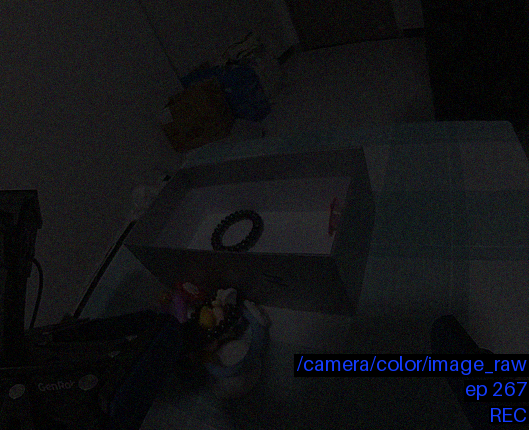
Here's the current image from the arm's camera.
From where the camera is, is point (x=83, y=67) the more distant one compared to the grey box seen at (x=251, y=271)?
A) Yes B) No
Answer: A)
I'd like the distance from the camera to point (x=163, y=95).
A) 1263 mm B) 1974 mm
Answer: A)
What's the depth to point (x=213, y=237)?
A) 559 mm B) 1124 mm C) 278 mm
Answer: C)
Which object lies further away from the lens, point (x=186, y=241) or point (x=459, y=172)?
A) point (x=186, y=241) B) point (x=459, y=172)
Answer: A)
